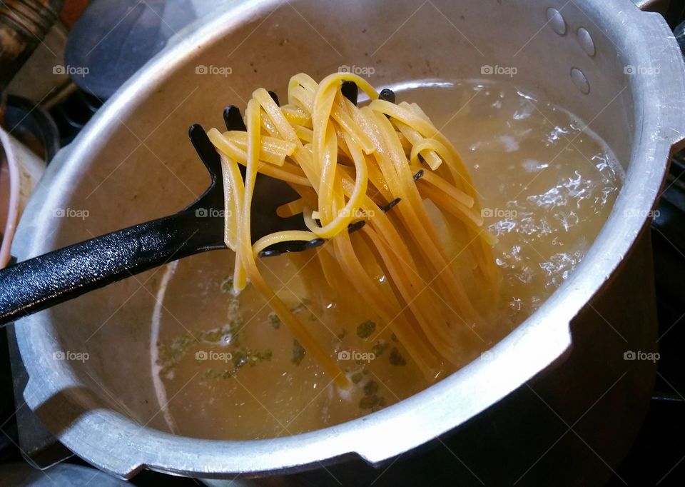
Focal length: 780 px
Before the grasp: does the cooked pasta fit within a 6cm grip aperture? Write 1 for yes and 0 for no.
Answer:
0
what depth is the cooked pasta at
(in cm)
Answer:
34.2cm
